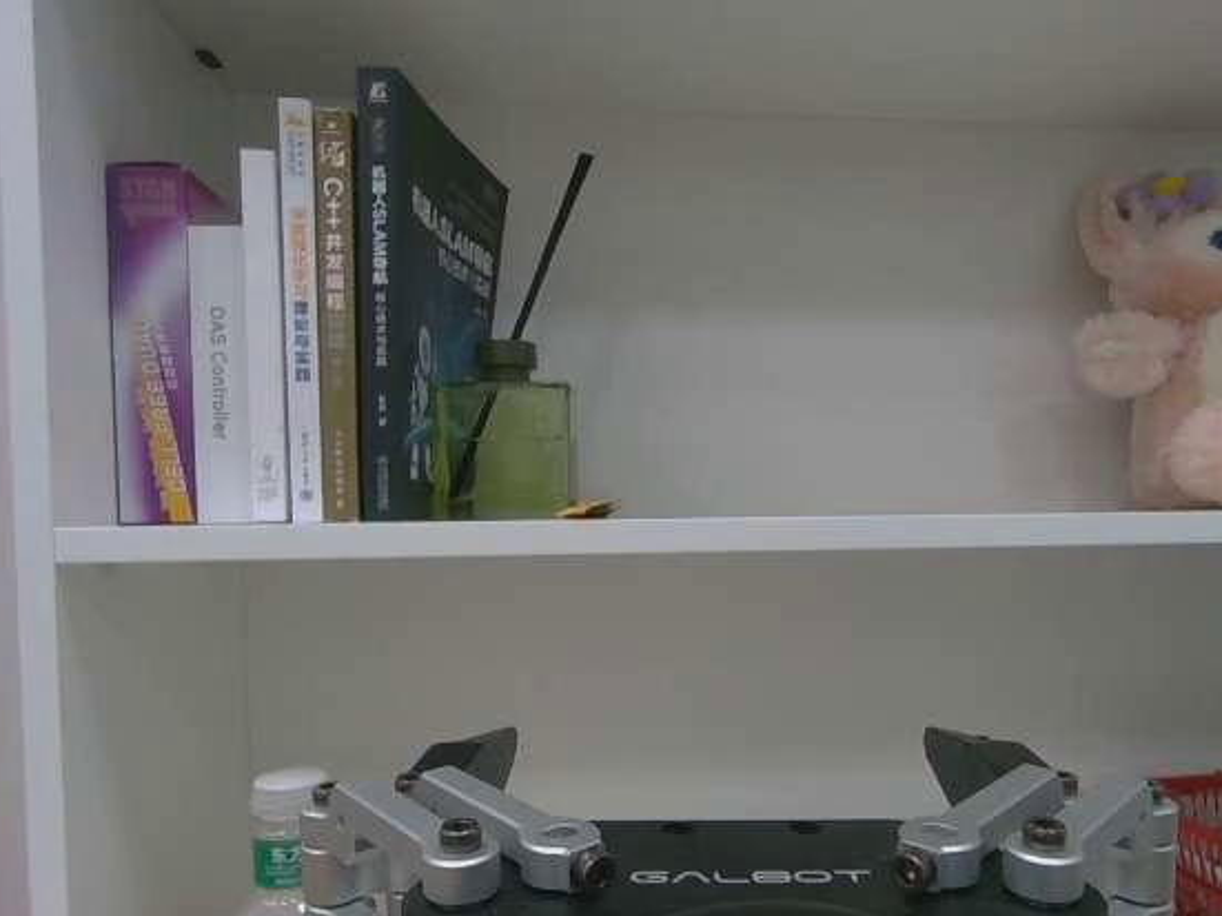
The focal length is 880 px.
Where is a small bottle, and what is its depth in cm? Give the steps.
Location: (504, 422)
Edges: (440, 429), (568, 429)
Span in the image = 568 - 440 = 128 px
Actual span ~ 8.3 cm
Depth = focal length * actual span / span in the image = 880 * 8.3 / 128 = 57.1 cm
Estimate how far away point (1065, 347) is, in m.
0.731
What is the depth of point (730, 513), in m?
0.707
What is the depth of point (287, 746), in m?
0.678
